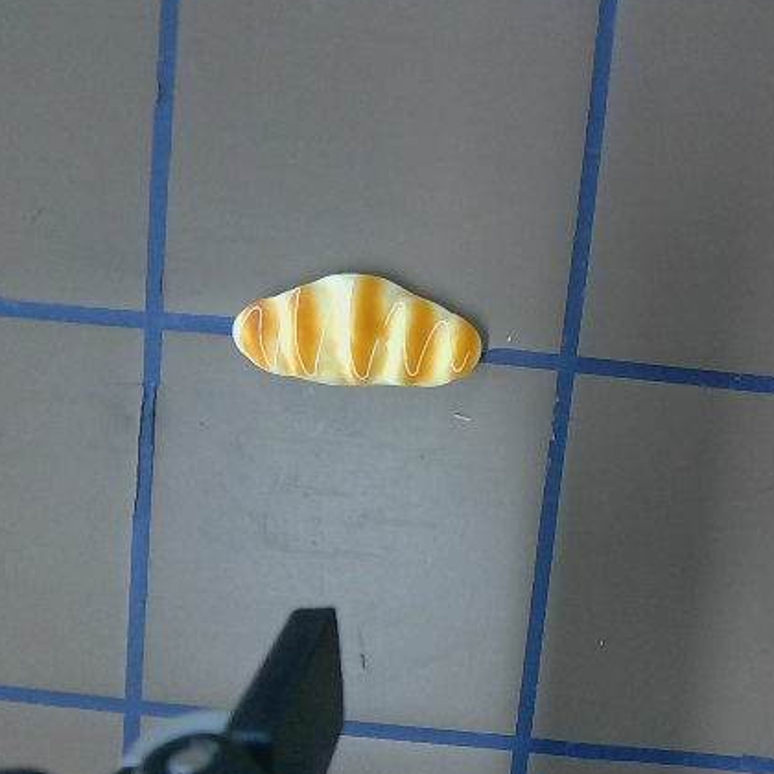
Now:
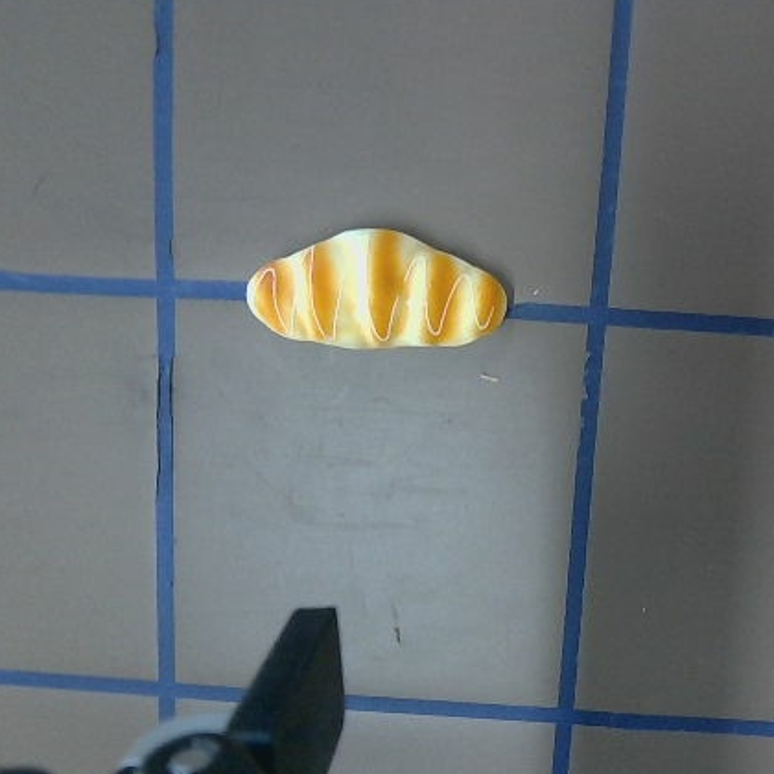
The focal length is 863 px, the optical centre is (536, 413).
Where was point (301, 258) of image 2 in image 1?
[287, 299]
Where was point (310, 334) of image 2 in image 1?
[292, 370]
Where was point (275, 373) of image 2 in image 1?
[256, 405]
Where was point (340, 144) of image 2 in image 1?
[329, 192]
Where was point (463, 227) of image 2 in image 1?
[443, 275]
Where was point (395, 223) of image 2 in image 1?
[378, 269]
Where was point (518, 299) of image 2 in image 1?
[492, 344]
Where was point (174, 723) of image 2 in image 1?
[140, 741]
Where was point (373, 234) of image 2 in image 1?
[356, 279]
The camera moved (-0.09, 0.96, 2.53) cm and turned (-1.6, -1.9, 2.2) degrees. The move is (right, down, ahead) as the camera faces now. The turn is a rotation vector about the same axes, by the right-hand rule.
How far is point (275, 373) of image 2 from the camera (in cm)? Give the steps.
Same point in image 1: (256, 405)
Lens distortion: small
With the camera's turn undone = (256, 405) rotated by (1.6, 1.9, -2.2) degrees = (287, 391)
Parallax in y = 391 − 373 = 18 px
Pixels from centre = 391 − 413 = -22 px
Depth = (focal length × move down − pixels from centre × move ahead) / parallax = (863 × 0.96 − (-22) × 2.53) / 18 = (828.48 − (-55.66)) / 18 = 884.14 / 18 = 49.1 cm
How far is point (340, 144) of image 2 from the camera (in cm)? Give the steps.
Same point in image 1: (329, 192)
Lens distortion: small
With the camera's turn undone = (329, 192) rotated by (1.6, 1.9, -2.2) degrees = (349, 175)
Parallax in y = 175 − 144 = 31 px
Pixels from centre = 175 − 413 = -238 px
Depth = (focal length × move down − pixels from centre × move ahead) / parallax = (863 × 0.96 − (-238) × 2.53) / 31 = (828.48 − (-602.14)) / 31 = 1430.62 / 31 = 46.1 cm
